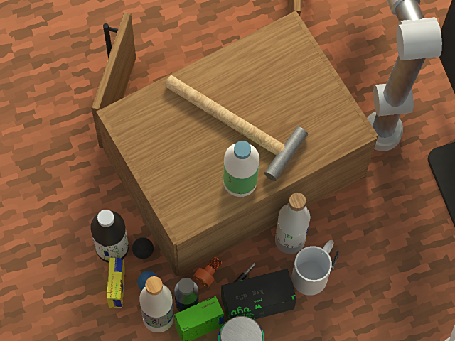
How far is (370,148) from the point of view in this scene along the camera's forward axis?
249.6 cm

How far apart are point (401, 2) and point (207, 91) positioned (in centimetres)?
40.0

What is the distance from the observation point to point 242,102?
2481 mm

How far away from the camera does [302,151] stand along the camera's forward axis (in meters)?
2.447

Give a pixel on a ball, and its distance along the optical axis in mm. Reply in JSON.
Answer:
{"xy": [142, 248], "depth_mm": 2542}

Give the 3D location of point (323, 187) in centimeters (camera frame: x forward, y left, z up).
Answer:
(255.9, -18.7, -3.4)

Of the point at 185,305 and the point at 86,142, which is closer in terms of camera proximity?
the point at 185,305

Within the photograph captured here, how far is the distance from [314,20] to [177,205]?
1.966 ft

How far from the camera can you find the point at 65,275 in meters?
2.564

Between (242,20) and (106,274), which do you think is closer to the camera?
(106,274)

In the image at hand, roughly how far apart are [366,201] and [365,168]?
0.073 metres

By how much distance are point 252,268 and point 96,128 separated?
41.2 cm

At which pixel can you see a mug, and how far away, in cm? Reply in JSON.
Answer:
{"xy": [312, 269], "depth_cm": 257.2}

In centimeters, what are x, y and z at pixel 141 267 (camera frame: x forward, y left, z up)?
(257.2, 17.0, -19.1)

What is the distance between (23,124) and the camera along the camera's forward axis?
2.678 m

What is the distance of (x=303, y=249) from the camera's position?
249.0 cm

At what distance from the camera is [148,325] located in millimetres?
2493

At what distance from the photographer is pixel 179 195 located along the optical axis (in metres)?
2.412

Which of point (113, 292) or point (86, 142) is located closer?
point (113, 292)
